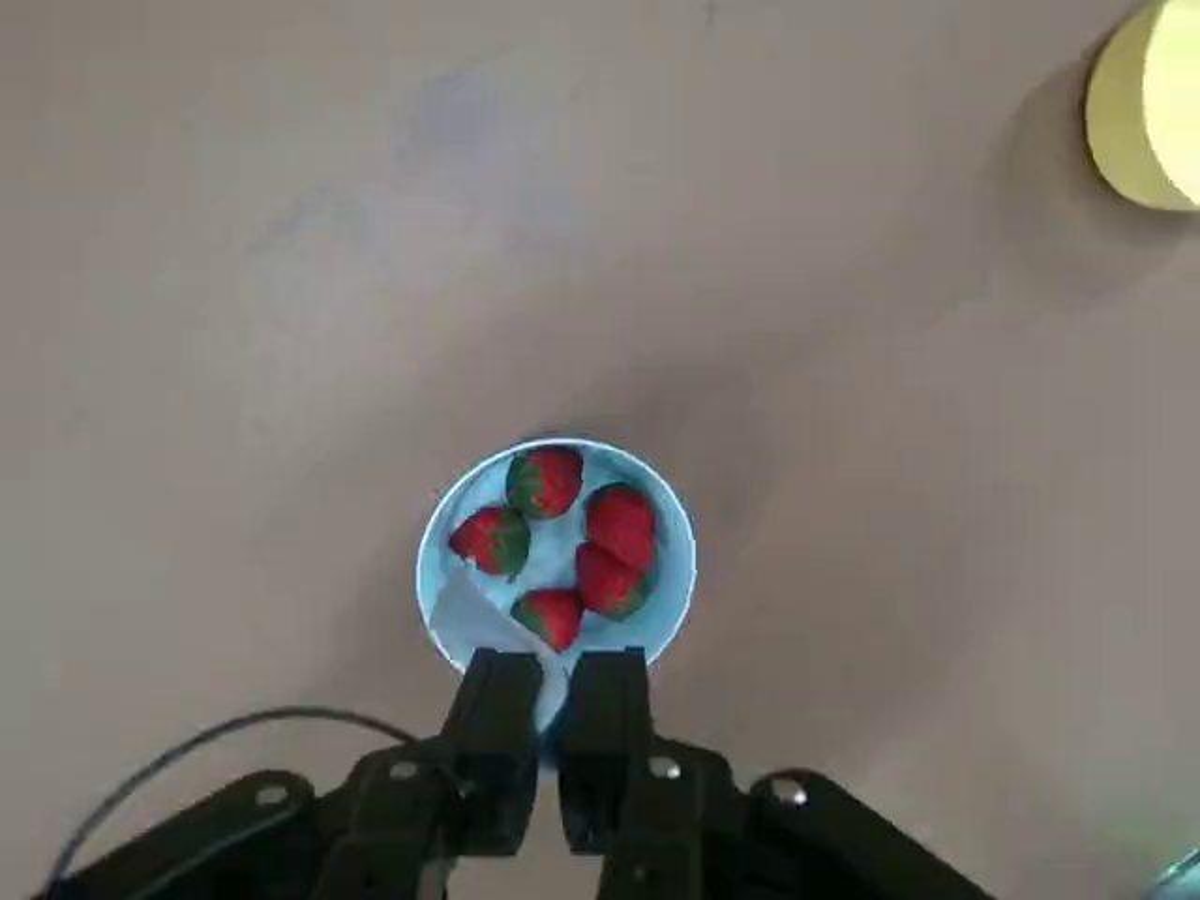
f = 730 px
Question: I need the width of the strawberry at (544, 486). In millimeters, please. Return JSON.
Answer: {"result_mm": 32}

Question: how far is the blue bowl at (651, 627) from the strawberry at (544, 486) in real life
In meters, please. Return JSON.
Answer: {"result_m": 0.082}

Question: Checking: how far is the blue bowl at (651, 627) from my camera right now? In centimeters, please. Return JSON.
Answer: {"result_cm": 33.0}

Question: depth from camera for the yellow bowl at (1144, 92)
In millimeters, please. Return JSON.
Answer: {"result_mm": 312}

